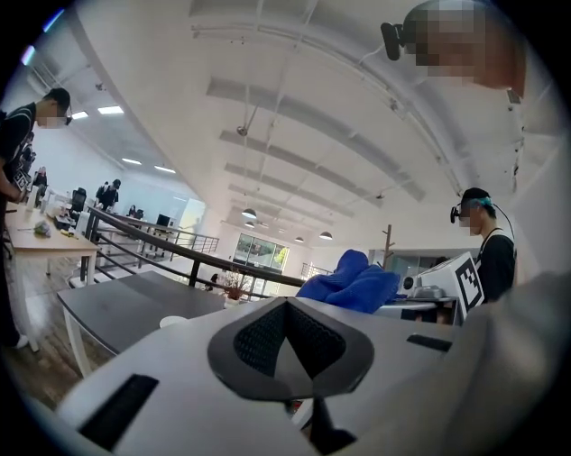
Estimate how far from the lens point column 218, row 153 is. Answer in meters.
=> 3.614
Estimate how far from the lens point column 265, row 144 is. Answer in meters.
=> 3.248
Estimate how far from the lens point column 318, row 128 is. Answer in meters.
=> 2.196
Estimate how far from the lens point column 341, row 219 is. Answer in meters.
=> 5.694
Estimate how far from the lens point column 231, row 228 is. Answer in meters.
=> 6.776
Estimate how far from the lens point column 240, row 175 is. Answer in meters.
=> 4.521
